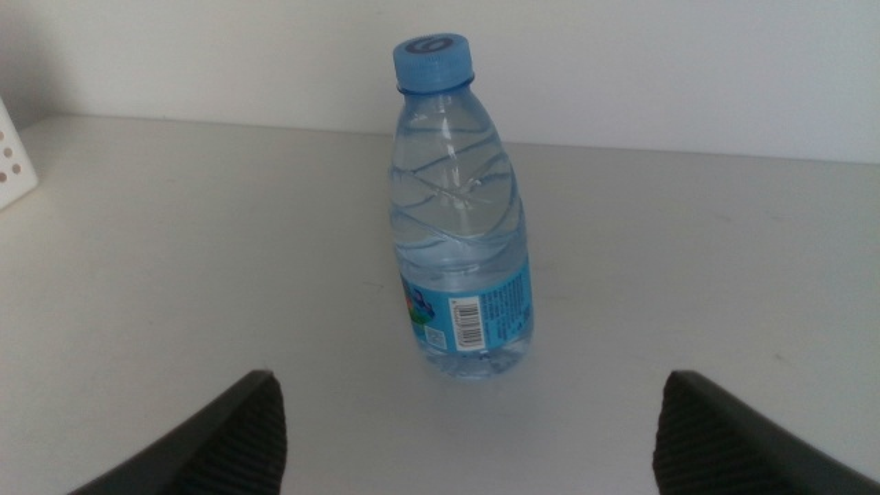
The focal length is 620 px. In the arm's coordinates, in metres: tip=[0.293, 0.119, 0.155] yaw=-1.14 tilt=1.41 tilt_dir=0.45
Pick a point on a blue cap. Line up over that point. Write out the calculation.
Blue cap: at (432, 57)
Spot straight below the gripper: below the picture
Error right in the picture ≈ -0.006 m
Error up in the picture ≈ 0.159 m
Picture right, in the arm's axes = (cos(yaw), sin(yaw)) = (cos(-1.14), sin(-1.14)) = (0.418, -0.909)
Picture up, in the arm's axes = (-sin(yaw), cos(yaw)) = (0.909, 0.418)
Move = error right × picture right + error up × picture up = -0.006 × (0.418, -0.909) + 0.159 × (0.909, 0.418) = (0.142, 0.072) m
New position = tip + move = (0.293, 0.119) + (0.142, 0.072) = (0.435, 0.191) m
Distance to move = √(0.142² + 0.072²) = 0.159 m
Lined up already (within 0.02 m)? 0.159 ≥ 0.02, so no
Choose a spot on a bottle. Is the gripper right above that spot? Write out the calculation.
Bottle: at (457, 205)
Spot straight below the gripper: below the picture
Error right in the picture ≈ -0.003 m
Error up in the picture ≈ 0.150 m
Picture right, in the arm's axes = (cos(yaw), sin(yaw)) = (cos(-1.14), sin(-1.14)) = (0.418, -0.909)
Picture up, in the arm's axes = (-sin(yaw), cos(yaw)) = (0.909, 0.418)
Move = error right × picture right + error up × picture up = -0.003 × (0.418, -0.909) + 0.150 × (0.909, 0.418) = (0.135, 0.065) m
New position = tip + move = (0.293, 0.119) + (0.135, 0.065) = (0.428, 0.184) m
Distance to move = √(0.135² + 0.065²) = 0.150 m
Lined up (within 0.02 m)? 0.150 ≥ 0.02, so no
